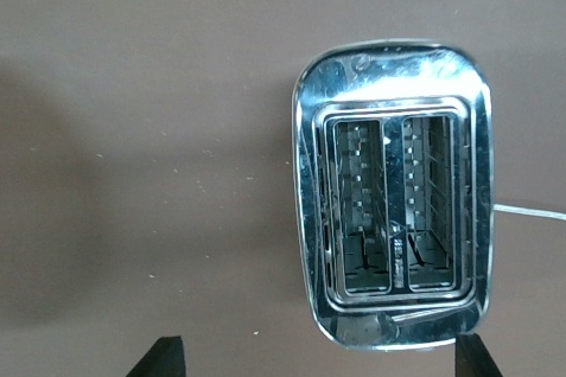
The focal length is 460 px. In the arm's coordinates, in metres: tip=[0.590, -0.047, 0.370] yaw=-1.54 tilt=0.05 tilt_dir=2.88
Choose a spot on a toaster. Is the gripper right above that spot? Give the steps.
Toaster: at (388, 204)
Going straight down, the gripper lands at: (338, 210)
Gap right in the image ≈ 0.039 m
Gap up in the image ≈ 0.005 m
Image right, in the arm's axes = (cos(yaw), sin(yaw)) = (cos(-1.54), sin(-1.54)) = (0.031, -1.000)
Image up, in the arm's axes = (-sin(yaw), cos(yaw)) = (1.000, 0.031)
Move = gap right · image right + gap up · image up = 0.039 · (0.031, -1.000) + 0.005 · (1.000, 0.031) = (0.006, -0.039) m
Goal = tip + move = (0.590, -0.047) + (0.006, -0.039) = (0.596, -0.086) m
Length of the move = √(0.006² + (-0.039)²) = 0.039 m
Lined up (within 0.02 m)? 0.039 ≥ 0.02, so no
